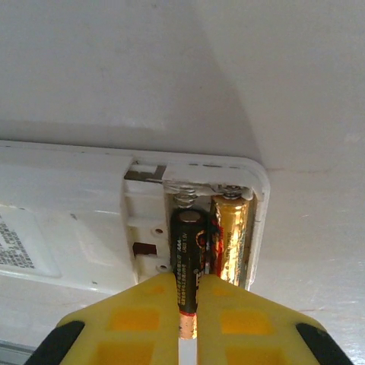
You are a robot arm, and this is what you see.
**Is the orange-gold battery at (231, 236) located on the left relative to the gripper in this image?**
No

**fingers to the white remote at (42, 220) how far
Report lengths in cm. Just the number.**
4.8

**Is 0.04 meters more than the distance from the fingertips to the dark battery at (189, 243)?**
Yes

